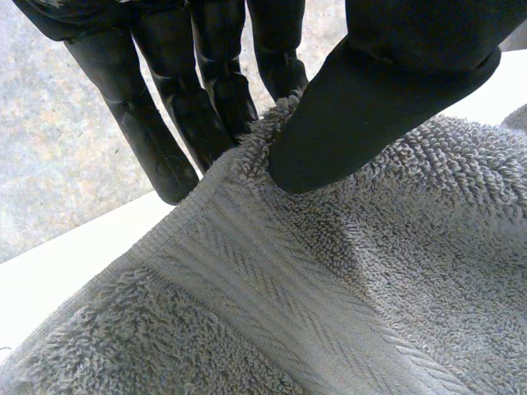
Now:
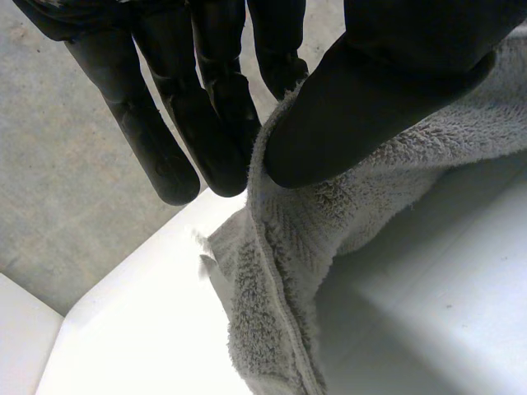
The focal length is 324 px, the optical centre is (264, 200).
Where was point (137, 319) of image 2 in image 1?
[35, 322]
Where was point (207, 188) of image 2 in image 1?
[153, 191]
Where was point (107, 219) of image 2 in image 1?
[31, 197]
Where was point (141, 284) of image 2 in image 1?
[51, 280]
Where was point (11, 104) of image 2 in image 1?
out of view
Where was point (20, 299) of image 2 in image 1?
out of view
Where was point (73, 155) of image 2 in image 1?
[10, 118]
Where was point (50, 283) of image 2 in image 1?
out of view
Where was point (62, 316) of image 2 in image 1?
out of view
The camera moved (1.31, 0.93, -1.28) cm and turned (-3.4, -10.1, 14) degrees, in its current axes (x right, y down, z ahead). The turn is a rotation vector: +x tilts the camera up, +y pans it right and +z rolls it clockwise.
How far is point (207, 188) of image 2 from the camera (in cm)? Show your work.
Same point in image 1: (153, 191)
Lens distortion: small
Corrected for the turn = (153, 191) rotated by (3.4, 10.1, -14) degrees = (212, 192)
Shift in x = 212 − 207 = 5 px, too small to triangulate
Depth ≈ 69.0 cm
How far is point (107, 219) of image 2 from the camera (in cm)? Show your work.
Same point in image 1: (31, 197)
Lens distortion: small
Corrected for the turn = (31, 197) rotated by (3.4, 10.1, -14) degrees = (112, 223)
Shift in x = 112 − 107 = 5 px, too small to triangulate
Depth ≈ 63.8 cm
